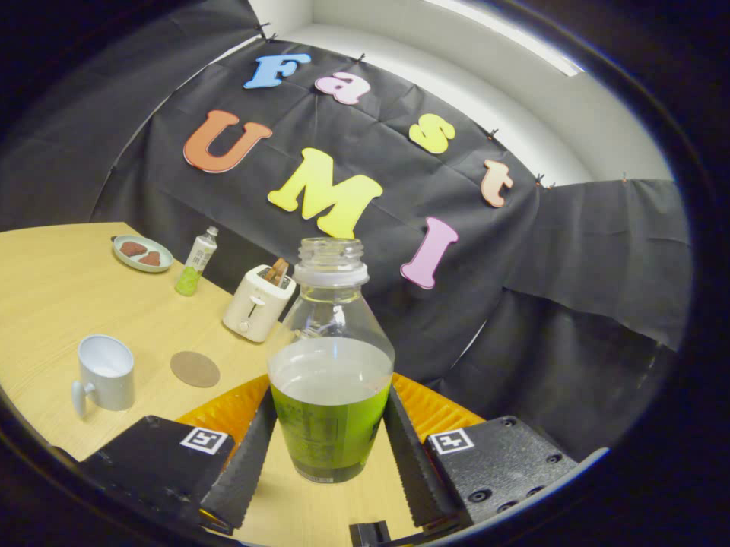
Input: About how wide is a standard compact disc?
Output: A standard compact disc is about 12 centimetres across.
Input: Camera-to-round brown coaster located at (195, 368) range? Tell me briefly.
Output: About 12.5 in.
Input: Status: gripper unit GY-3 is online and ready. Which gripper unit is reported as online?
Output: The gripper unit reported as online is GY-3.
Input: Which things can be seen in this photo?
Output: There are two bottles, a toaster, a mug, a coaster, a plate of food, a table, a gripper and colourful letters on a black cloth.
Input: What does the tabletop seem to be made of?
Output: Light-coloured wood
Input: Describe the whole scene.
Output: A gripper with orange and black fingers holds an open clear bottle of green liquid above a light wooden table. On the table are a pale mug, a brown coaster, a white toaster, another bottle and a plate of food. Behind it hangs a black cloth decorated with large colourful letters.
